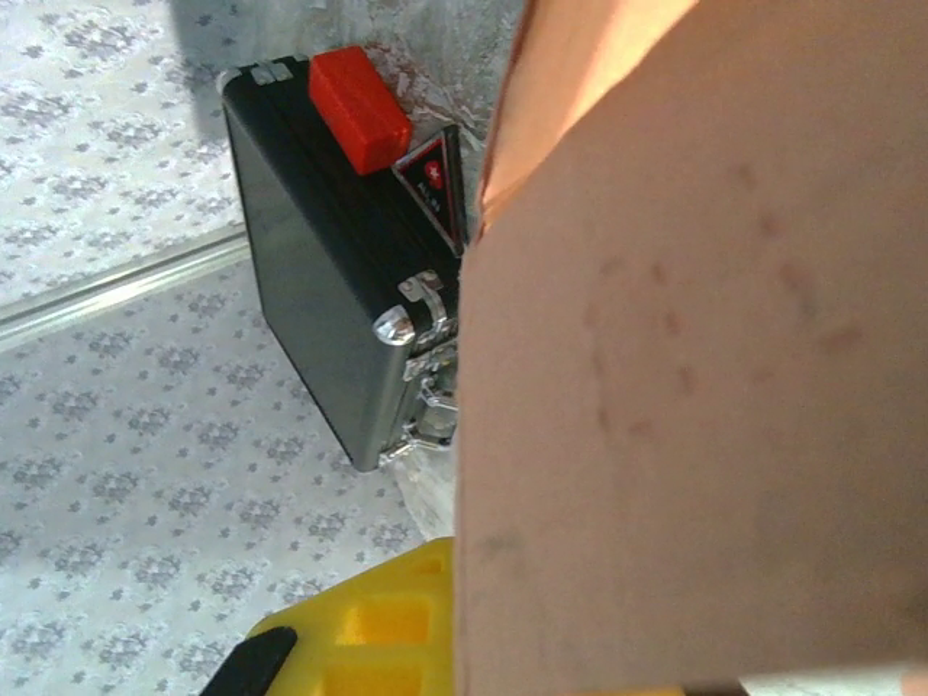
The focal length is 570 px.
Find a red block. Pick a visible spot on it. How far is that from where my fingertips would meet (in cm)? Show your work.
Where the fingertips would meet: at (472, 563), depth ≈ 9.3 cm
Red block: at (355, 105), depth ≈ 29.7 cm
Forward = object depth − fingertip depth = 29.7 − 9.3 = 20.4 cm
Right of the fingertips ≈ -5.9 cm
Down from the fingertips ≈ -16.4 cm
Straight-line distance = √(forward² + right² + down²) = √(20.4² + (-5.9)² + (-16.4)²) = 26.8 cm
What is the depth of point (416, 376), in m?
0.352
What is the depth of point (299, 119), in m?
0.327
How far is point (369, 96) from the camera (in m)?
0.301
